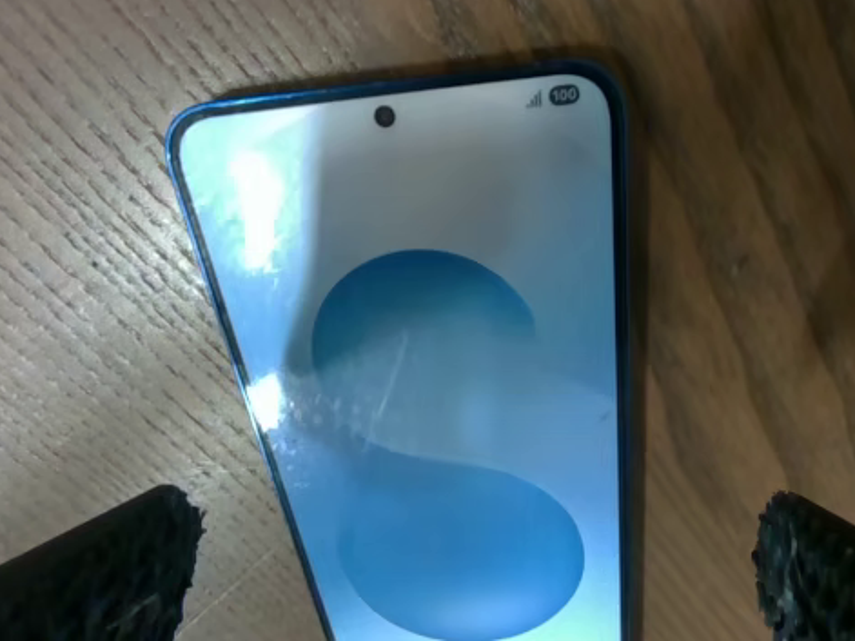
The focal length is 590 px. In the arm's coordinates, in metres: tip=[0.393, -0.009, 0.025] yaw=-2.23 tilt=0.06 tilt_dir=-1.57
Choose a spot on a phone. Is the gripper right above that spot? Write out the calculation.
Phone: at (407, 204)
Where the gripper would land: (472, 425)
Error right in the image: about -0.011 m
Error up in the image: about 0.046 m
Image right, in the arm's axes = (cos(yaw), sin(yaw)) = (cos(-2.23), sin(-2.23)) = (-0.612, -0.790)
Image up, in the arm's axes = (-sin(yaw), cos(yaw)) = (0.790, -0.612)
Move = error right * image right + error up * image up = -0.011 * (-0.612, -0.790) + 0.046 * (0.790, -0.612) = (0.043, -0.019) m
New position = tip + move = (0.393, -0.009) + (0.043, -0.019) = (0.436, -0.028) m
Distance to move = sqrt(0.043^2 + (-0.019)^2) = 0.047 m
Lined up (within 0.02 m)? 0.047 >= 0.02, so no
